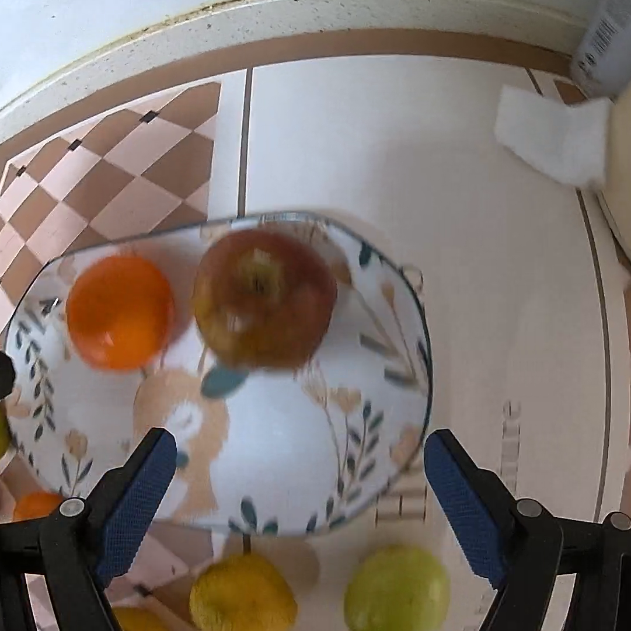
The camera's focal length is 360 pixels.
Which is further off, the white counter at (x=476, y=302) or the red-yellow apple at (x=264, y=299)? the white counter
Which is further off, the green apple at (x=397, y=596) or the white tissue? the white tissue
How far should the jaws open to grab the red-yellow apple at (x=264, y=299)? approx. 5.9 centimetres
depth from camera for the lemon approx. 13.8 centimetres
